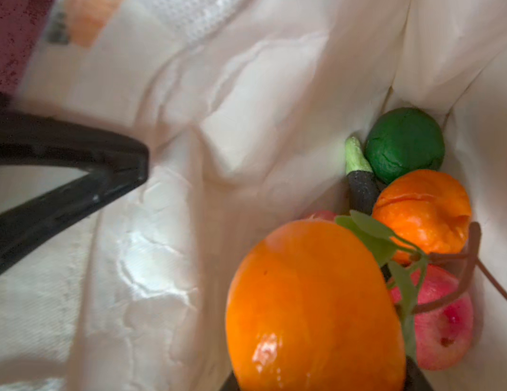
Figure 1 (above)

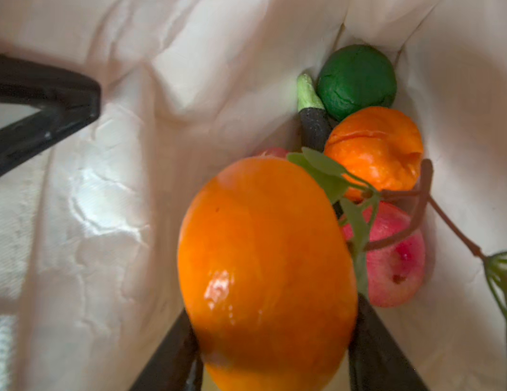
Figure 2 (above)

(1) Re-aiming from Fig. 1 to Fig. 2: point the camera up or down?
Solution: down
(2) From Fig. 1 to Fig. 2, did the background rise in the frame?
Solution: yes
